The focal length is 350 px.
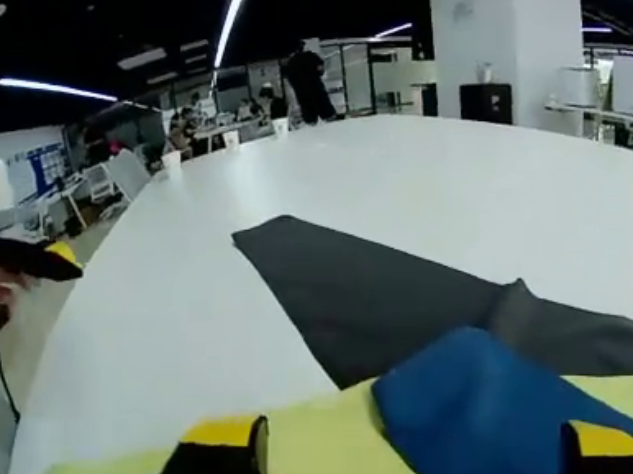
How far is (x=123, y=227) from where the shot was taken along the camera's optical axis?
0.659 meters

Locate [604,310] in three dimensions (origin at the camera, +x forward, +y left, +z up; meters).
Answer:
(0.178, -0.201, -0.051)

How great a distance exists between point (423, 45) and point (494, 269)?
11.290 ft

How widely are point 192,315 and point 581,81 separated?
98.49 inches

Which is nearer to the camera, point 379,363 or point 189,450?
point 189,450

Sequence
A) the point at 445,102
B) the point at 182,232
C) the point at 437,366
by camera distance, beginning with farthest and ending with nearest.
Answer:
the point at 445,102
the point at 182,232
the point at 437,366

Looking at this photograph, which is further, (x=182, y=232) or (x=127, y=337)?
(x=182, y=232)

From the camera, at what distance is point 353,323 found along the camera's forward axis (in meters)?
0.237

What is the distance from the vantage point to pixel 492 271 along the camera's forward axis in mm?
259

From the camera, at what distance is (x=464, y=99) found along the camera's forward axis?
2335 mm

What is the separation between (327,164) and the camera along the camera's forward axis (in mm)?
749

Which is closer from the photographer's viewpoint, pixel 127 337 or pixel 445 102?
pixel 127 337

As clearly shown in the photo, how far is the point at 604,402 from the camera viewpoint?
0.116 m

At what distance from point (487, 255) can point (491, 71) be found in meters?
2.632

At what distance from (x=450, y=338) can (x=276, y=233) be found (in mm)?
279

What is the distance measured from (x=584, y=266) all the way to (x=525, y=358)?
5.41 inches

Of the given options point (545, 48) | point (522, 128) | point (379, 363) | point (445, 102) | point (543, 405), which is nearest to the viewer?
point (543, 405)

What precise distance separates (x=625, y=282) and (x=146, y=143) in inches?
248.86

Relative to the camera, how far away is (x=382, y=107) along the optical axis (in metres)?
5.558

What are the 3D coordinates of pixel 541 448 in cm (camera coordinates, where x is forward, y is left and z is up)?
(11.0, -9.7, -9.8)

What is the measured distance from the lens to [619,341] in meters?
0.145

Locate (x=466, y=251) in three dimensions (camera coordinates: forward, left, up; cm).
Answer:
(29.6, -13.7, -1.3)

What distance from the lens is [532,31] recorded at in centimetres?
192.9
